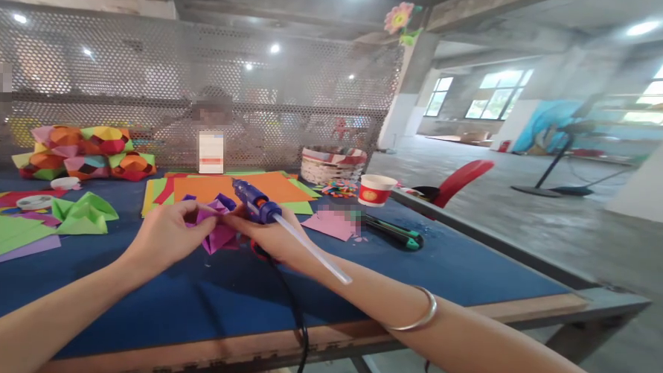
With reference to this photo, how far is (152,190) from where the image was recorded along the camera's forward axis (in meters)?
0.440

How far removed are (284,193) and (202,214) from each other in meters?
0.295

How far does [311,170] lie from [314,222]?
0.276m

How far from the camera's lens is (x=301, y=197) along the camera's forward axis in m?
0.554

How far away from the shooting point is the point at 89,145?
1.289 feet

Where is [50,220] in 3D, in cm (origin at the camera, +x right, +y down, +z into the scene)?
(-45.2, 8.2, 27.0)

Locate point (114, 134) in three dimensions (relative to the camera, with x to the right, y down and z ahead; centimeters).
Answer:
(-48.7, -15.8, 41.1)

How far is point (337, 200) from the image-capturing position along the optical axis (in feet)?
1.952

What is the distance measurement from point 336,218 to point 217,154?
390mm

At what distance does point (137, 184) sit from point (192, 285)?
41.7cm

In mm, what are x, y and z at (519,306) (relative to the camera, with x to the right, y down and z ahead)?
(194, 174, 361)

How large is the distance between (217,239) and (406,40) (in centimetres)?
82.0

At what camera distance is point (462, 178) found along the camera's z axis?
1364mm

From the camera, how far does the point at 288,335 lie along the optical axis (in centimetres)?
23.1

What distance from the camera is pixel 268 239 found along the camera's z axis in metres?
0.258

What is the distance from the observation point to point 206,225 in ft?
0.816

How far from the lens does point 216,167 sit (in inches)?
23.96

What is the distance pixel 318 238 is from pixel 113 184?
0.515 m
